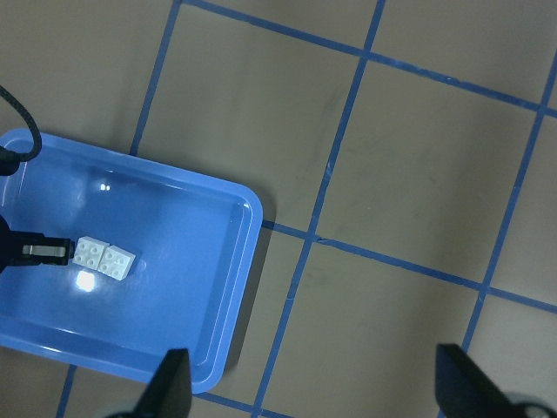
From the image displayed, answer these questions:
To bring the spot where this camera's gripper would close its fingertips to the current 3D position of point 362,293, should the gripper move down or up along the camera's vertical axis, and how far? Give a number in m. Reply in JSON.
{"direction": "down", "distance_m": 0.052}

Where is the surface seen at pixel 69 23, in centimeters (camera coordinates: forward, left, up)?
(50.1, 26.3, 23.0)

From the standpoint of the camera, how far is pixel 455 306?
526mm

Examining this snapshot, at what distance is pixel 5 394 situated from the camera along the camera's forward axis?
1.734 feet

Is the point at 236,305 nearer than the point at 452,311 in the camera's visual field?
Yes

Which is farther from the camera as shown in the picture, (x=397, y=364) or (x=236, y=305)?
(x=397, y=364)

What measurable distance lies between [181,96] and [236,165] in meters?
0.110

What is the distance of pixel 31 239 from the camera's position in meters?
0.401

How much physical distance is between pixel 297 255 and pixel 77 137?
0.315 metres

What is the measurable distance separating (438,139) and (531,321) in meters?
0.269

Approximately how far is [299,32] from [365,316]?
370 mm

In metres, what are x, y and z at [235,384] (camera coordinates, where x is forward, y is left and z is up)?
(0.530, 0.059, -0.230)

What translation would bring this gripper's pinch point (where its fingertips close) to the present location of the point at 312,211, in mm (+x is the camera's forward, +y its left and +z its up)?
(357, -30, 55)

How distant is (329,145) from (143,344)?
35.1cm

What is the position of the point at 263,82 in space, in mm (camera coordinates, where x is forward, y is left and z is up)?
(507, 21, 159)

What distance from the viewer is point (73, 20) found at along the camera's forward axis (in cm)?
50.1

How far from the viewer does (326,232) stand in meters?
0.519

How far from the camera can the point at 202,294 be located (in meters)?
0.522

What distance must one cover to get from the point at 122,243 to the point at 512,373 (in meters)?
0.537

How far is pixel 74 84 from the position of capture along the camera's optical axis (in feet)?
1.661

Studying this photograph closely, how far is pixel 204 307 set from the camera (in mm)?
523

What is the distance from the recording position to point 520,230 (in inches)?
20.47

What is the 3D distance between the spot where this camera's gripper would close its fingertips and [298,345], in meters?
0.387

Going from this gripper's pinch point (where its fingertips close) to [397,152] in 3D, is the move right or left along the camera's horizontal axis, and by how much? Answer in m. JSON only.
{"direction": "right", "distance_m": 0.136}

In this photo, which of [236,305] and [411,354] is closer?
[236,305]
